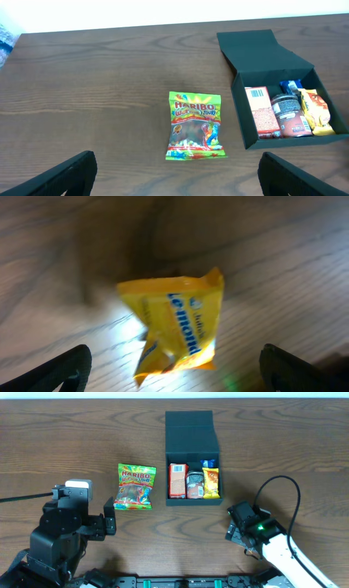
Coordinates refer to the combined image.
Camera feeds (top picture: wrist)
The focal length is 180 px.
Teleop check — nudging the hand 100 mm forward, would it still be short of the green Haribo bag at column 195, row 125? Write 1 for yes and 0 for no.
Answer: 1
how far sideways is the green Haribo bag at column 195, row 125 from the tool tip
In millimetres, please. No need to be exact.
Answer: Just about 46 mm to the right.
